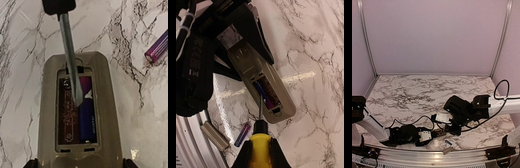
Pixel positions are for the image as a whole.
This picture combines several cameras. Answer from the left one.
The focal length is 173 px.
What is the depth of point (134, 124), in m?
0.11
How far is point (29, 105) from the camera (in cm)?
16.2
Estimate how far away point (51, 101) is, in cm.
10.6
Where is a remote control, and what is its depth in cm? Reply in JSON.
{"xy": [78, 158], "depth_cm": 8.2}
